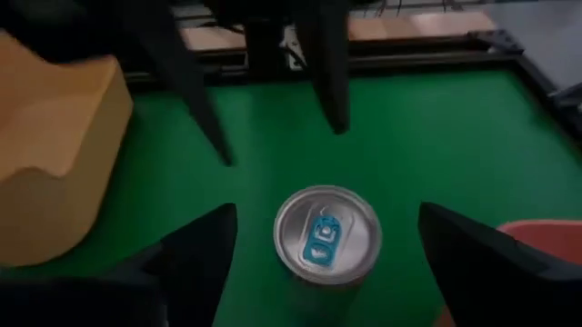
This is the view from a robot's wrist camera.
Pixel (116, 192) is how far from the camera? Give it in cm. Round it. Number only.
33

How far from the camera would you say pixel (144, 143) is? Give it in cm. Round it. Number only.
37

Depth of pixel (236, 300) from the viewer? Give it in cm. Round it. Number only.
25

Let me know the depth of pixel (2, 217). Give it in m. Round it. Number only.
0.20

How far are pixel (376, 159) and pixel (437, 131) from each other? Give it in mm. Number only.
94

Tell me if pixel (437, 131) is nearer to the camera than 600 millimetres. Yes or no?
yes

